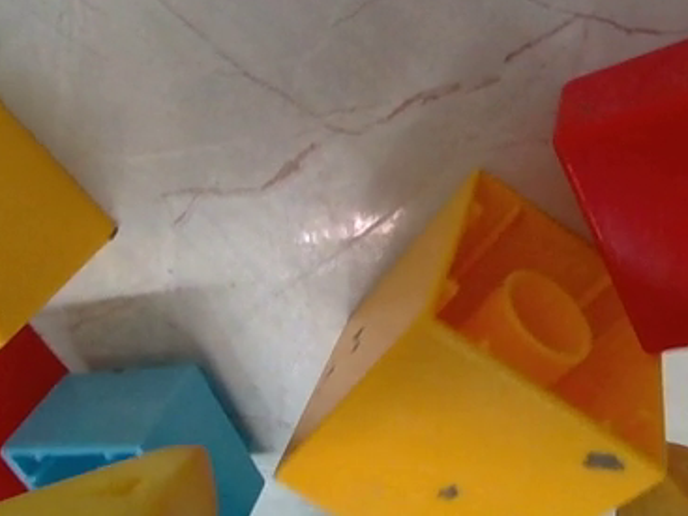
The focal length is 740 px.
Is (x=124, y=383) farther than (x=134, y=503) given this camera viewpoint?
Yes

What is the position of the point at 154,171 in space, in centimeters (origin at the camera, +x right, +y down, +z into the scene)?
(-2.9, -1.3, 11.6)

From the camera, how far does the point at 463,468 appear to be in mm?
82

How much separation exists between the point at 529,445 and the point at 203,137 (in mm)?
64

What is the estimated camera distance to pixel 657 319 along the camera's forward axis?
0.079 metres

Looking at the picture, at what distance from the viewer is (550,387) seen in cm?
7.4

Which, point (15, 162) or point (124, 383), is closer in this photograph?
point (15, 162)

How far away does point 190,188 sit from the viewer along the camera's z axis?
116mm

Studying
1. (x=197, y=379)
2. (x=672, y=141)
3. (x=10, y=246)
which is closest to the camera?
(x=672, y=141)

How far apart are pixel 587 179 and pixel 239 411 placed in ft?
0.303

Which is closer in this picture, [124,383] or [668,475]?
[668,475]

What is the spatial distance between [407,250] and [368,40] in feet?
0.105

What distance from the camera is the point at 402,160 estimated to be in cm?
10.1

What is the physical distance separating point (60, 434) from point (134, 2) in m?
0.074

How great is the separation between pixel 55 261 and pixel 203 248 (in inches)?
0.87

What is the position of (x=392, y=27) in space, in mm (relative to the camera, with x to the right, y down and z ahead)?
(6, -29, 90)

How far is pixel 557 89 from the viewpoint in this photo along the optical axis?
0.287 feet

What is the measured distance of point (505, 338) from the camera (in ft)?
0.243

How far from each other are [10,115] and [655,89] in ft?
0.315

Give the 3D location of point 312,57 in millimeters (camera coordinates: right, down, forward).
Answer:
(-4, -26, 96)

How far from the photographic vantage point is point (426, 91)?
0.093m

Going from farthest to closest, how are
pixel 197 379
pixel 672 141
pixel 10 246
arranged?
1. pixel 197 379
2. pixel 10 246
3. pixel 672 141

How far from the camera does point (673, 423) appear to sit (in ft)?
0.371
